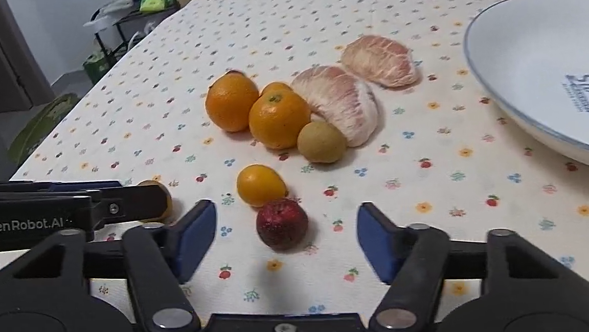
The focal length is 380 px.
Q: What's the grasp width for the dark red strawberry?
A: 27 mm.
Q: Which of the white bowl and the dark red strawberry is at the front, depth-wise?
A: The dark red strawberry.
